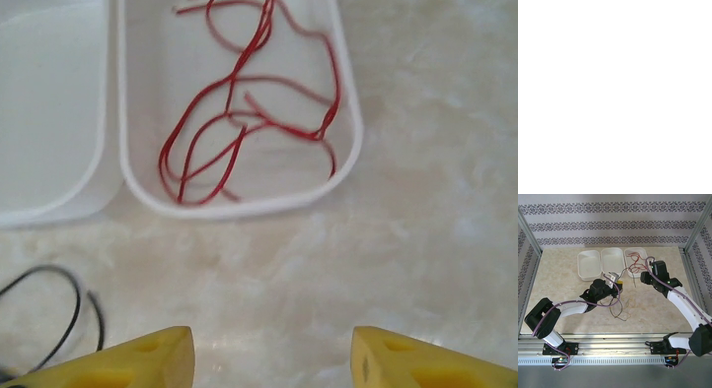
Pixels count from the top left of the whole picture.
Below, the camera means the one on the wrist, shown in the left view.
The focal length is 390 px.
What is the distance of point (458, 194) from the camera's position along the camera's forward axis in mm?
298

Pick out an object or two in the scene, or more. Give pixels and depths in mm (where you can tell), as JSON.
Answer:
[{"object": "red cables", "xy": [238, 144]}, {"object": "white tray", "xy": [242, 207], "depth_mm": 244}]

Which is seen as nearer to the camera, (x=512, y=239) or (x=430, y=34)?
(x=512, y=239)

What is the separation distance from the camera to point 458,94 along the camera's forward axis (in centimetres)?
32.1

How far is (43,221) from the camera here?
0.320 meters

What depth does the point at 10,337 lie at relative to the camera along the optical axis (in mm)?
303

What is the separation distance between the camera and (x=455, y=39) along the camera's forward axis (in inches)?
13.25

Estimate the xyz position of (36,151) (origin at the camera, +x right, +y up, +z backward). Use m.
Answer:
(-0.196, 0.038, -0.345)

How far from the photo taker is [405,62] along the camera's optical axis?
1.099 feet

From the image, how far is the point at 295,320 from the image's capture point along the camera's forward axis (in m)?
0.284

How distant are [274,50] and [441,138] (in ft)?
0.532

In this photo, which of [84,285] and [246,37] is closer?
[84,285]

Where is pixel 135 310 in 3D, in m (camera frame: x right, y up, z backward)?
(-0.095, -0.090, -0.299)

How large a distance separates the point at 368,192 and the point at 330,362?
0.131 m

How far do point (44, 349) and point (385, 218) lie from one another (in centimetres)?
28.2

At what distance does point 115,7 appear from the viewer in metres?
0.307

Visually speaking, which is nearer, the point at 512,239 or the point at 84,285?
the point at 512,239

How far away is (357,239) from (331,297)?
4.8cm
